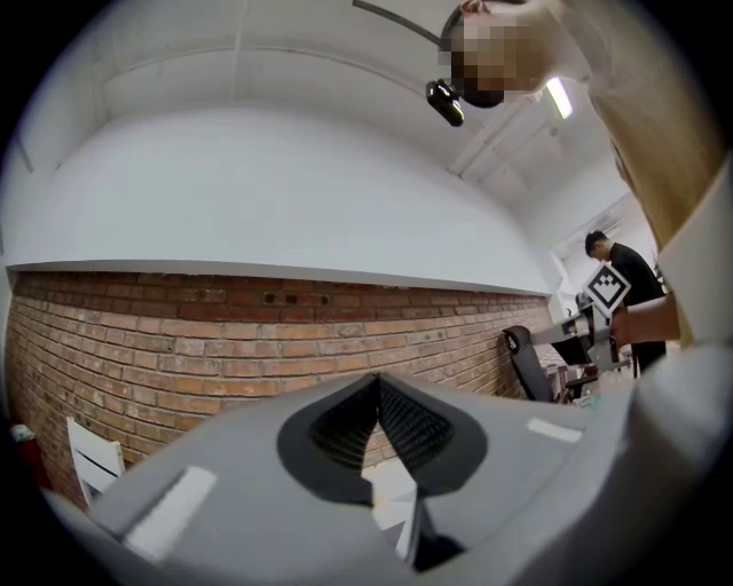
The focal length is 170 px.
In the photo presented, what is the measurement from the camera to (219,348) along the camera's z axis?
0.418 metres

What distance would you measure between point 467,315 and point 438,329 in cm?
27.7

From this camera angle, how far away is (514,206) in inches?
88.72

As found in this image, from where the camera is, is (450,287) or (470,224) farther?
(470,224)

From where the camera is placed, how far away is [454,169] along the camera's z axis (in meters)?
1.490

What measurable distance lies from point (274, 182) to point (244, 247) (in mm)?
330

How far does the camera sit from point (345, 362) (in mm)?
563

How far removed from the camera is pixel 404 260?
66.3 cm

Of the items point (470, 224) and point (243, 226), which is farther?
point (470, 224)

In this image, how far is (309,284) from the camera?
623 millimetres

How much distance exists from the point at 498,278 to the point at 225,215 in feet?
4.742

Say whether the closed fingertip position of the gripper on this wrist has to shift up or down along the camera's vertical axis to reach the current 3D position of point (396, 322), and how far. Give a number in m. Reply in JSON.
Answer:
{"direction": "down", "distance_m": 0.078}

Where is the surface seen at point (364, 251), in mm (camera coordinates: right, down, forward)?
(-13, -141, 599)

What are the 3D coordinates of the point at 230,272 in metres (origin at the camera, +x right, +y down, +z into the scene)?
(-0.429, -0.056, 0.451)

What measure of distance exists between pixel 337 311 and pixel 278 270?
25.1cm

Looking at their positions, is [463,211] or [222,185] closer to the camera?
[222,185]

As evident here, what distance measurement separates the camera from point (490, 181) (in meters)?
1.880

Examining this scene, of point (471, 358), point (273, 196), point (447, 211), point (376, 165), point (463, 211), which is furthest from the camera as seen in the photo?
point (463, 211)

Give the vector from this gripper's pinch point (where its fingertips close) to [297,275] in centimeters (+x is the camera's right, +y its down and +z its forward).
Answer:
(-23.7, -10.4, 41.6)

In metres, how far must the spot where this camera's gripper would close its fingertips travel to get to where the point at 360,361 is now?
0.515

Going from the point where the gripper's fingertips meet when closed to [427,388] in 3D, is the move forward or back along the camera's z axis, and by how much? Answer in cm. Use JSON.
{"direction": "back", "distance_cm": 2.7}

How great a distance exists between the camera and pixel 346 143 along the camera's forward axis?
2.940ft

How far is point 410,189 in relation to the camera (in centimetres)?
93.4

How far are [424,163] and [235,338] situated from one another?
1766 millimetres

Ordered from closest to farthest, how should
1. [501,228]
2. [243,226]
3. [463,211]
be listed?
[243,226] < [463,211] < [501,228]

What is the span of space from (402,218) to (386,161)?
21.66 inches

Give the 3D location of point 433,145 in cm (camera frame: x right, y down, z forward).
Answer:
(72.1, -161.7, 150.6)
